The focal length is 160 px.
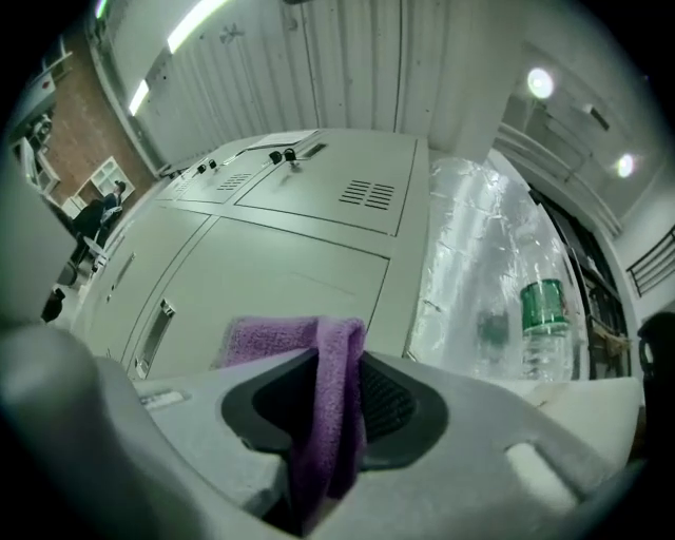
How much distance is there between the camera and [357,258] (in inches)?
6.09

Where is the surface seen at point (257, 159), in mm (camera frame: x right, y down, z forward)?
(-210, -289, 343)

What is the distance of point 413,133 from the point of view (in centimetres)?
105.6

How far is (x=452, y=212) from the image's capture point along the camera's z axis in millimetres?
272

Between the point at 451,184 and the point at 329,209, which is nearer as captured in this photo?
the point at 329,209

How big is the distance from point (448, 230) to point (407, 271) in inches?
7.30

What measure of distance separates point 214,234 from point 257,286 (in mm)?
133

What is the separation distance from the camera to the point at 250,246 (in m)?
0.177

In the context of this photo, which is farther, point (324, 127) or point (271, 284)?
point (324, 127)

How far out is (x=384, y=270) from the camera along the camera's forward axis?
146 millimetres

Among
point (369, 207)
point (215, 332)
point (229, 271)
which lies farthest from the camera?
point (369, 207)

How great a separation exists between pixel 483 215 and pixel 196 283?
20.30 inches

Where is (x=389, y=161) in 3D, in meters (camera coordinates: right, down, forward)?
(0.100, -0.210, 0.267)

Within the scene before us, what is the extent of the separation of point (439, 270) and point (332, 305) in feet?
0.573

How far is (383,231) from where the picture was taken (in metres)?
0.171

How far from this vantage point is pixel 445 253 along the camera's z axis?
0.738ft

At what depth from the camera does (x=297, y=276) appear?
0.490 feet
